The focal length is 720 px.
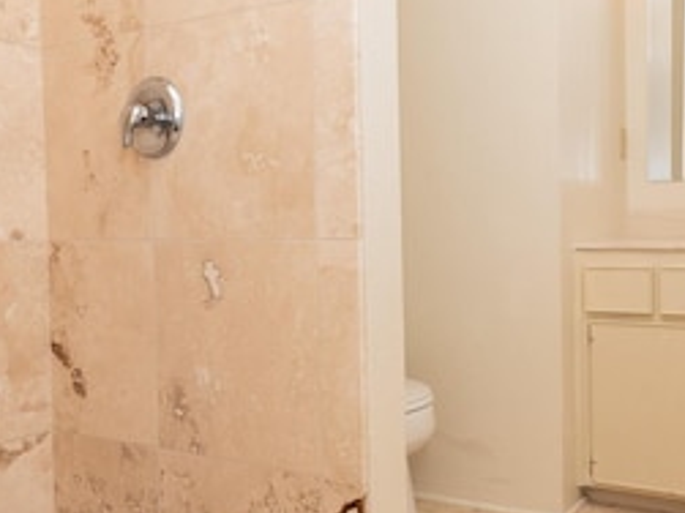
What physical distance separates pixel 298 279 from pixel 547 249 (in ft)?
2.85

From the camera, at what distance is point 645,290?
6.27 ft

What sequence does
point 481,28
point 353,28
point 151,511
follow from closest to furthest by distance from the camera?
1. point 353,28
2. point 151,511
3. point 481,28

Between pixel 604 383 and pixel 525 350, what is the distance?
0.25m

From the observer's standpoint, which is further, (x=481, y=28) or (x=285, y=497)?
(x=481, y=28)

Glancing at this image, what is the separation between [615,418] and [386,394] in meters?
0.95

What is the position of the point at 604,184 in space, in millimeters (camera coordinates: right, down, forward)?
(865, -238, 2236)

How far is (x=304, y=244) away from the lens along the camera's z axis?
4.47 ft

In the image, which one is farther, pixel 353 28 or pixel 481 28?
pixel 481 28

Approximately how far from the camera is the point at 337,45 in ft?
4.24

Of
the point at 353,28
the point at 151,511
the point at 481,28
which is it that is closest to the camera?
the point at 353,28

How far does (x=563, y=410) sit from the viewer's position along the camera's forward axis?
198 cm

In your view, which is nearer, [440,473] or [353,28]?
[353,28]

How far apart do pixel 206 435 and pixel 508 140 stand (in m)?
1.10

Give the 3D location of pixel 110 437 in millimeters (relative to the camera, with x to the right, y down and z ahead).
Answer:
(-466, 376, 1672)

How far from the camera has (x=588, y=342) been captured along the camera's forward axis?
2032 mm

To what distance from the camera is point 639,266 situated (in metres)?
1.92

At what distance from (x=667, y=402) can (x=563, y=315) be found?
37cm

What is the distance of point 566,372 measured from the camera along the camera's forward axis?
1994 mm

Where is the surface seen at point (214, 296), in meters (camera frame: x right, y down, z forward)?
(-0.23, 0.07, 1.48)

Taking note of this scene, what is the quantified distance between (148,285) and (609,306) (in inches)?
47.9

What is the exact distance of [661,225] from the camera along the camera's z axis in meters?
2.36

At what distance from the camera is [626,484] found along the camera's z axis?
1970 millimetres
